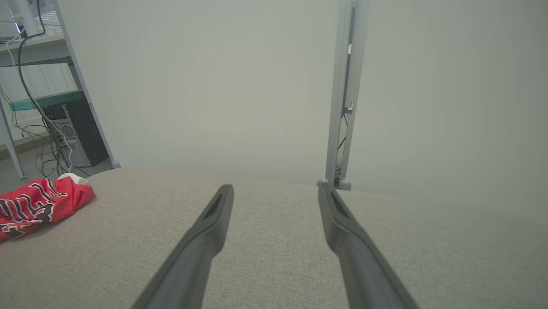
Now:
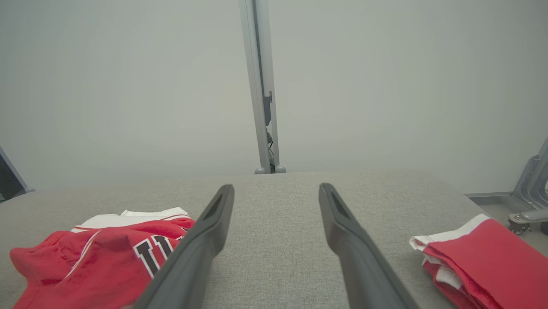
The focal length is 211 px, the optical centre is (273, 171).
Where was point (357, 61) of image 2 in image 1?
[459, 82]
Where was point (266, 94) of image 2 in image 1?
[347, 105]
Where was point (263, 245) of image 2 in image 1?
hidden
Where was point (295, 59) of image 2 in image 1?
[387, 73]
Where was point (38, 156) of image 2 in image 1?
[128, 136]
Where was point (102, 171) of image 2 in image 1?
[178, 158]
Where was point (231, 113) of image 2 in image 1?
[306, 121]
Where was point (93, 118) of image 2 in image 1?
[180, 110]
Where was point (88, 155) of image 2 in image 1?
[169, 142]
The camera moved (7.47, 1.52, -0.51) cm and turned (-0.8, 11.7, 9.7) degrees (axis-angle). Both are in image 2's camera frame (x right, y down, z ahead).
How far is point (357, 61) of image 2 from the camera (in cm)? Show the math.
Match in image 1: (459, 82)
Lens distortion: too large to triangulate
Depth by eye ≈ 60.5 cm
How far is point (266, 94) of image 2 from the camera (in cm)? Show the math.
Match in image 1: (347, 105)
Lens distortion: small
Without the rotation = (347, 105) rotated by (0.8, -11.7, -9.7) degrees = (290, 97)
Disparity in x = 290 − 266 = 24 px
Pixels from centre = 290 − 273 = 17 px
Depth = (focal length × move right − pixels from centre × move ahead) / disparity = (211 × 7.47 − 17 × (-0.51)) / 24 = (1576.17 − (-8.67)) / 24 = 1584.84 / 24 = 66.0 cm
